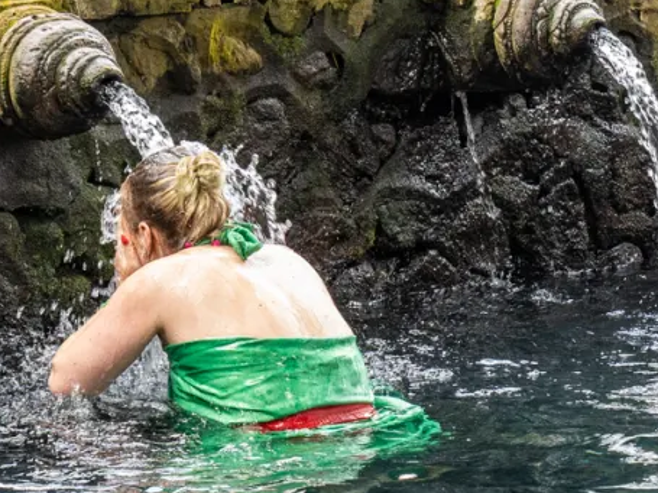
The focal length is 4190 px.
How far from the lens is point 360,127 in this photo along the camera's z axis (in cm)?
1642

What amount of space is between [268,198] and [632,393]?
10.0 feet

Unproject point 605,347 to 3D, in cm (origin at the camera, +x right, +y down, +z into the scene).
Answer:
(96, 35, 1459)

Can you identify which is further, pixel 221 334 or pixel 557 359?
pixel 557 359

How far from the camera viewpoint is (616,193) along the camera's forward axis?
17380 millimetres

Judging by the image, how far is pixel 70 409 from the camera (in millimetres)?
11960

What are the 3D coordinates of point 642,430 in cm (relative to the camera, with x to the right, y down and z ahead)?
(91, 53, 1214)

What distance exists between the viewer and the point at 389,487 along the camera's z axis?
10736mm

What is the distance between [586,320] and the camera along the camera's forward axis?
15.6 meters

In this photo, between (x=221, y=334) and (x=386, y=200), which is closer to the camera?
(x=221, y=334)

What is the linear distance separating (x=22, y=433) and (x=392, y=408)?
123 centimetres

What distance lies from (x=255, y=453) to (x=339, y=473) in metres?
0.29

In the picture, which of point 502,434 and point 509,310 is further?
point 509,310

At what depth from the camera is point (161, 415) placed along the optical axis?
1195 cm

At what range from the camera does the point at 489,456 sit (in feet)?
38.0

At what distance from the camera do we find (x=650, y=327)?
50.0ft

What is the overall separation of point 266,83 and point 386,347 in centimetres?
160

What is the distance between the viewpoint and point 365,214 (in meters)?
16.4

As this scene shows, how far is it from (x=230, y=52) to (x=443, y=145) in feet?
4.80

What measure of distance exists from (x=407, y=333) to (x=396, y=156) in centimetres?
158

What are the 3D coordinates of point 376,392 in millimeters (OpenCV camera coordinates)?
(143, 437, 12552)
